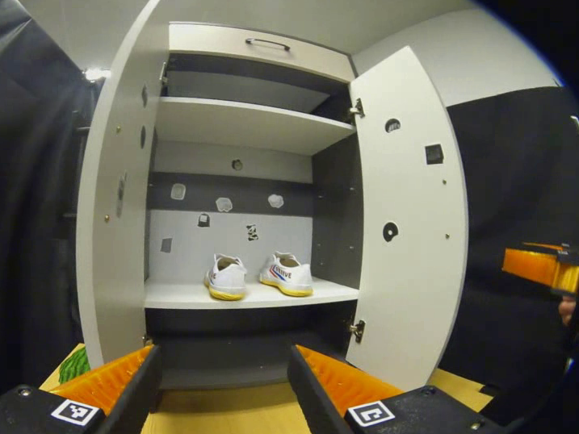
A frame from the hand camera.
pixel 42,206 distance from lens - 58.8 cm
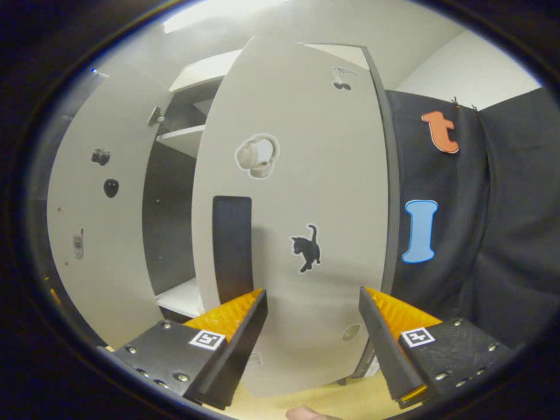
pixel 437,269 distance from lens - 59.7 cm
